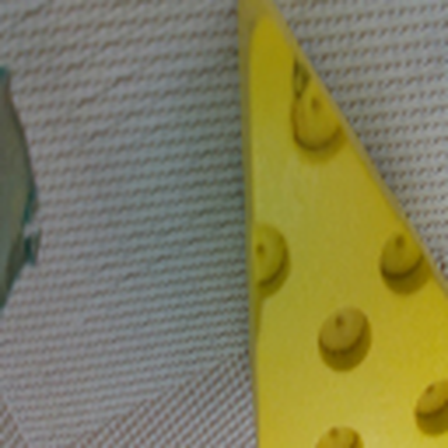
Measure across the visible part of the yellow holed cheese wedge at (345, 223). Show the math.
Actual span ≈ 2.6 cm
Edge pixels: (249, 227), (406, 221)
Apparent span = √((406 - 249)² + (227 - 221)²) = 157 px
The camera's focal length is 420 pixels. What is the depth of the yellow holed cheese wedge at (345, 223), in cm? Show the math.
Distance from the camera = focal length · actual span / apparent span = 420 · 2.6 / 157 = 7.0 cm
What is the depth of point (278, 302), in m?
0.074
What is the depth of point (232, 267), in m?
0.097
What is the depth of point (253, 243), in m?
0.071
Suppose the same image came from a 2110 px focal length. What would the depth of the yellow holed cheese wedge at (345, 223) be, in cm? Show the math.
Distance from the camera = focal length · actual span / apparent span = 2110 · 2.6 / 157 = 34.9 cm
